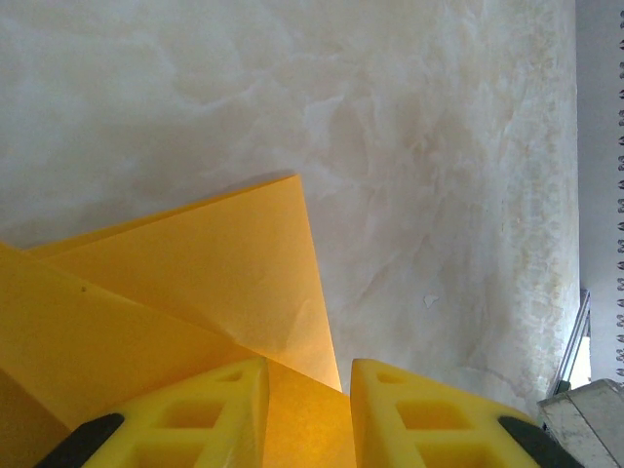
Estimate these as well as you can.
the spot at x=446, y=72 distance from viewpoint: 18 centimeters
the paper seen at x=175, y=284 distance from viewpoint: 8 centimeters
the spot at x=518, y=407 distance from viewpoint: 30 centimeters
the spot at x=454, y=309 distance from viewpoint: 20 centimeters
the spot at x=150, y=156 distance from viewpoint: 8 centimeters
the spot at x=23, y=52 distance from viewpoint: 6 centimeters
